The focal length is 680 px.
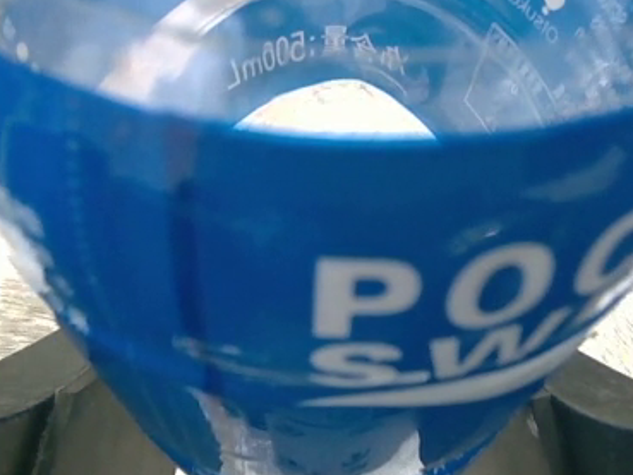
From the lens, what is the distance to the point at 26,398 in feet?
0.248

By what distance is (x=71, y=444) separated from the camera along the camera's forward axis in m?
0.080

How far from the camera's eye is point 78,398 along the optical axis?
8.2cm

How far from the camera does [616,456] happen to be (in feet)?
0.197

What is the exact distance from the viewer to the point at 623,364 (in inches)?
11.14

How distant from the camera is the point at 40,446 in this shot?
0.074 meters
